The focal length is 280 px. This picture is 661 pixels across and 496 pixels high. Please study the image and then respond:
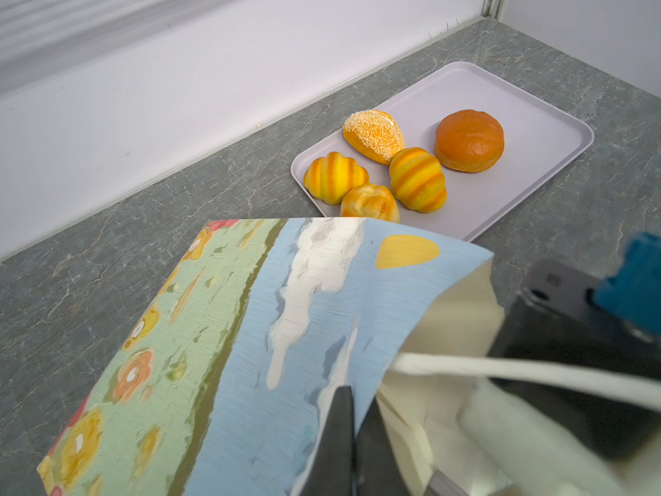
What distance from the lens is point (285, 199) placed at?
42.9cm

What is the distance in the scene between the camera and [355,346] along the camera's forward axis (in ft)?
0.336

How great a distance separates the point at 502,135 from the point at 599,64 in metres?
0.295

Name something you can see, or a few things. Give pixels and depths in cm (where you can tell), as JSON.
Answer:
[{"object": "lilac tray", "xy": [526, 129], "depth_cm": 40.5}, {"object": "white cord handle", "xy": [548, 377]}, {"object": "paper bag", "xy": [290, 321]}]

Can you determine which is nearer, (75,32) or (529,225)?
(529,225)

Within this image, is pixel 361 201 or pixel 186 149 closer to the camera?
pixel 361 201

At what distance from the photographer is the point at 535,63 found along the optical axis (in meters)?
0.478

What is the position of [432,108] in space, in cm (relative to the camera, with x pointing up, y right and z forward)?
(22.1, 17.4, 46.1)

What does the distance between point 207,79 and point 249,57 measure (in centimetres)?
7.6

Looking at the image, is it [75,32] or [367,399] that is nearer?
[367,399]

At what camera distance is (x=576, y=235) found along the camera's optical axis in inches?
12.54

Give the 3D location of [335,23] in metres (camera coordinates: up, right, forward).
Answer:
(0.373, 0.010, 0.492)

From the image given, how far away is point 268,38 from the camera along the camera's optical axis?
0.462 metres

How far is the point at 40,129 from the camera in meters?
0.415

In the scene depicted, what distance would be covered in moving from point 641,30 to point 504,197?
0.354 meters

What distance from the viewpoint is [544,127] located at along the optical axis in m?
0.400

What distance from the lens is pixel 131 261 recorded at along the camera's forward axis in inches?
16.78

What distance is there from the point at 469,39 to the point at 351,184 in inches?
17.32
